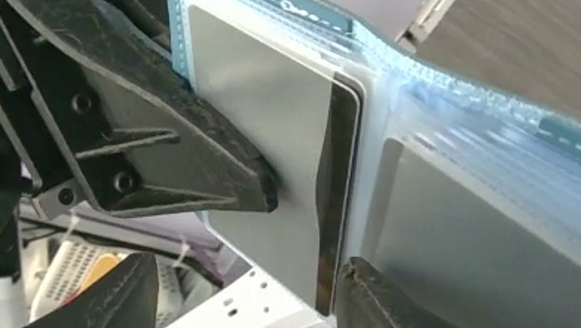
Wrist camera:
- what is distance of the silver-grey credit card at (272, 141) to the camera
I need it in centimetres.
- roughly 16.1 centimetres
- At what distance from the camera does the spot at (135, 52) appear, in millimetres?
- roughly 180 millimetres
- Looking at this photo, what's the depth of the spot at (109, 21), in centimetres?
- roughly 19.2 centimetres
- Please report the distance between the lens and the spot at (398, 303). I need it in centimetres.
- roughly 11.0 centimetres
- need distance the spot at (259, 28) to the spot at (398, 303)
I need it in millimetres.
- roughly 70 millimetres
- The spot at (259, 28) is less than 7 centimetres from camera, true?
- no
